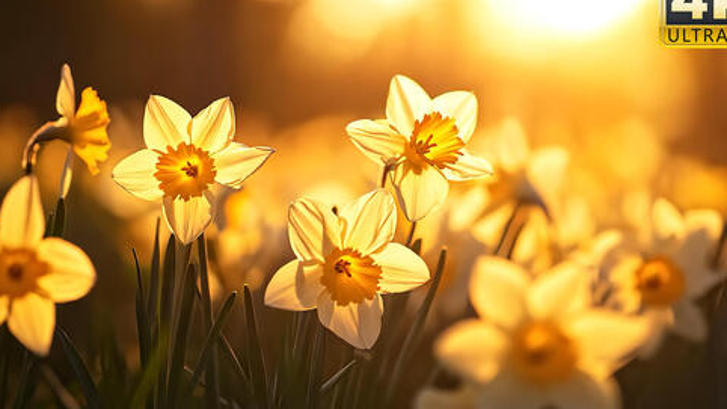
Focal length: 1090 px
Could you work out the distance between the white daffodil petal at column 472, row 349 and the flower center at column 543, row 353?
3 centimeters
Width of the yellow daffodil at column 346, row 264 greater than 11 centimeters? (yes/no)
no
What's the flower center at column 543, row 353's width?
3 centimeters
